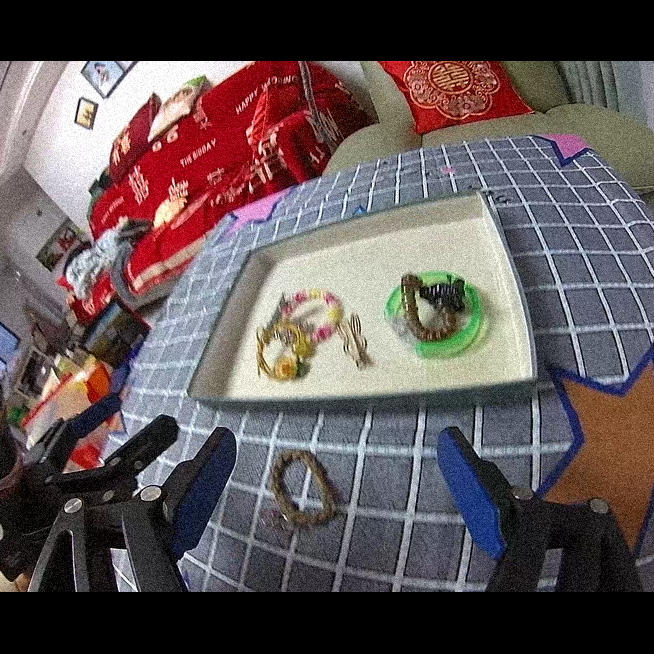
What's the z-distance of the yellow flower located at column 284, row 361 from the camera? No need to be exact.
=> 259 mm.
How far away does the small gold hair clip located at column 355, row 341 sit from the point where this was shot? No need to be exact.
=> 248 mm.
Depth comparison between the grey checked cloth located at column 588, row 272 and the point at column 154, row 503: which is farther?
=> The grey checked cloth located at column 588, row 272.
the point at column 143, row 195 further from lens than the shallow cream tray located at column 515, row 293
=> Yes.
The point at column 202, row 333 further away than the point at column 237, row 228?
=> No.
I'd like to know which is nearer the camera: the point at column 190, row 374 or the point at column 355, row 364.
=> The point at column 355, row 364.
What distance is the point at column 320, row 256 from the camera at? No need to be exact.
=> 353 mm.
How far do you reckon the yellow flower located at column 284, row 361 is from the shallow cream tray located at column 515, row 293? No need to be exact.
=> 196 mm.
